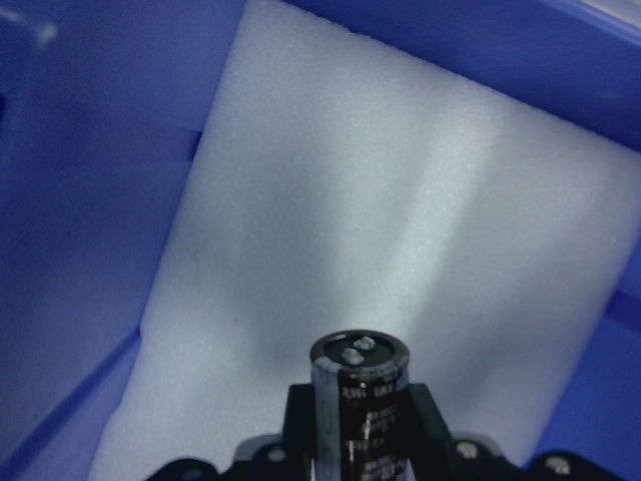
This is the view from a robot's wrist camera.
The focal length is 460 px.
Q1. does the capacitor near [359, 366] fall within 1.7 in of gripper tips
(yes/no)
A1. yes

